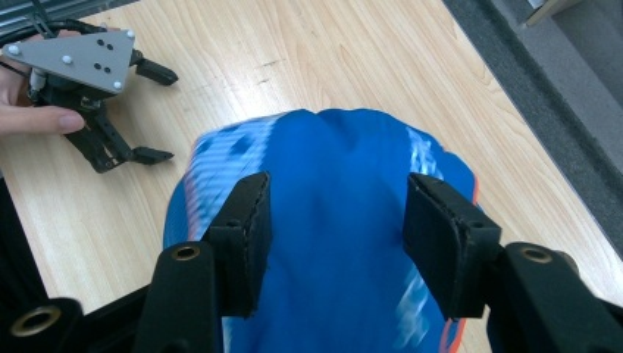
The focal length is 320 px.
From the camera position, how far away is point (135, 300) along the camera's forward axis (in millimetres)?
65

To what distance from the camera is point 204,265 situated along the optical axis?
6.4 cm

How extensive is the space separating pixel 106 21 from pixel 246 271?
0.46 m

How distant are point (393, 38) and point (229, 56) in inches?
8.85

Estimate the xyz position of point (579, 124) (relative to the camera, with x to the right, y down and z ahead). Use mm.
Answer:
(1002, -193, 1182)

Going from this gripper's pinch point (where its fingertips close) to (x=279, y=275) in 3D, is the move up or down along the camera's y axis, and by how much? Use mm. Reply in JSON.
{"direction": "down", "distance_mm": 32}

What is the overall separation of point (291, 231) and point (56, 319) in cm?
8.3

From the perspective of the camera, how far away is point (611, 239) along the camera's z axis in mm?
1086

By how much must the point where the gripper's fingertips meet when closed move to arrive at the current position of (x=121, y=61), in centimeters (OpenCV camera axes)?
(-16.5, -10.1, 14.9)

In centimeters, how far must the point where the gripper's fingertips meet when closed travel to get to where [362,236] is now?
2.4

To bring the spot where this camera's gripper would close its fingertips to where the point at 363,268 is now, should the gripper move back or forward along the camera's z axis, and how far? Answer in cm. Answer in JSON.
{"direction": "forward", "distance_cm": 1.9}

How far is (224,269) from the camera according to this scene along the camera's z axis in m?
0.07

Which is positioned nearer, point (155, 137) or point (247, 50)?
point (155, 137)

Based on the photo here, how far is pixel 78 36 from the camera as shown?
0.782ft

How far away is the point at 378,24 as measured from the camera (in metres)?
0.45

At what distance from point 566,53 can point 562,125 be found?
32.7 cm

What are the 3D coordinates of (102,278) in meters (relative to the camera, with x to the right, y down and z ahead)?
(-0.211, 0.104, 0.321)

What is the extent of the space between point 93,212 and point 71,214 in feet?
0.07

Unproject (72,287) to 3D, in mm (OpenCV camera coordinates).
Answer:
(-237, 111, 316)

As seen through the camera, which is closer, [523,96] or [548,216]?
[548,216]

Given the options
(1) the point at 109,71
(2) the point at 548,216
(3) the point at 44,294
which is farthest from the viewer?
(2) the point at 548,216

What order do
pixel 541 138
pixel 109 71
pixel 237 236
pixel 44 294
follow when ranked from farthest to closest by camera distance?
pixel 541 138 > pixel 44 294 > pixel 109 71 > pixel 237 236

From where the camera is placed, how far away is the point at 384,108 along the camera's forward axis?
0.41 meters

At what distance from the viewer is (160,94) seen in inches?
14.98

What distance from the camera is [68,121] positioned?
0.860 ft

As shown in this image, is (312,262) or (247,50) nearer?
(312,262)

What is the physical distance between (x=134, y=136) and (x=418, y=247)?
36.4 centimetres
